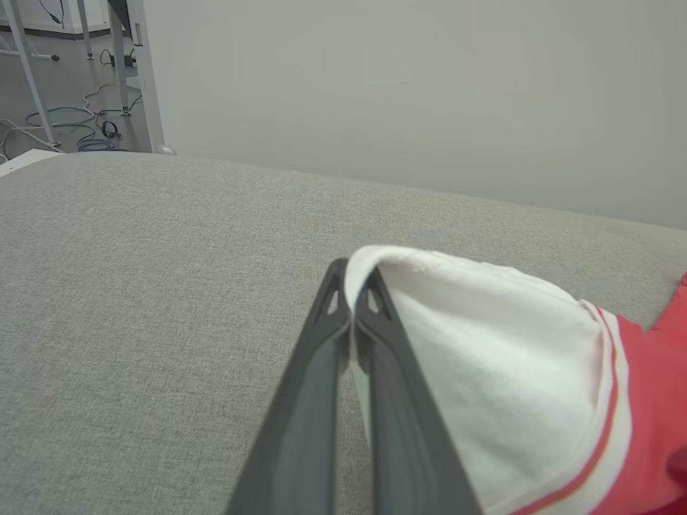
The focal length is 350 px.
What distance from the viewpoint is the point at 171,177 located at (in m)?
0.366

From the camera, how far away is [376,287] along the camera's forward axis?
0.304ft

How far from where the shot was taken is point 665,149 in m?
0.575

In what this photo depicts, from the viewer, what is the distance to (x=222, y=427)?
178 mm

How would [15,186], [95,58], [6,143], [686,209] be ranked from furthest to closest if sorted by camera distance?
[95,58] > [6,143] > [686,209] > [15,186]

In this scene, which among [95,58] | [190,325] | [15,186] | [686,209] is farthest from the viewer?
[95,58]

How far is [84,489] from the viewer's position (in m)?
0.151

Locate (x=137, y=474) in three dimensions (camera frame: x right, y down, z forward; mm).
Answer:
(-94, 100, 158)

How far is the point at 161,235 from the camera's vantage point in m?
0.282

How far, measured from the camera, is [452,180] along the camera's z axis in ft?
2.153

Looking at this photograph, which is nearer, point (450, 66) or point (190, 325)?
point (190, 325)

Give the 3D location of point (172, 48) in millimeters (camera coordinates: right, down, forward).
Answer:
(-288, -355, 565)

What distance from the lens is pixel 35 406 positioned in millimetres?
171

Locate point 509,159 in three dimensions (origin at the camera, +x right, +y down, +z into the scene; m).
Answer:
(0.299, -0.177, 0.619)

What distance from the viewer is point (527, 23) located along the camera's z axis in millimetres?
489

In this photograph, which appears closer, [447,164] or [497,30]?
[497,30]

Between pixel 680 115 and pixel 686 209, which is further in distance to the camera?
pixel 686 209

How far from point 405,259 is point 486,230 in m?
0.289

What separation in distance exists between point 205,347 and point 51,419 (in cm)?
8.0

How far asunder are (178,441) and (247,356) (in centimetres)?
5.5

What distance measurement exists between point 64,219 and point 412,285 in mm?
318

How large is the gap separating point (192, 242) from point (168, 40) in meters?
0.479

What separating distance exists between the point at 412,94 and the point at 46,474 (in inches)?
24.06
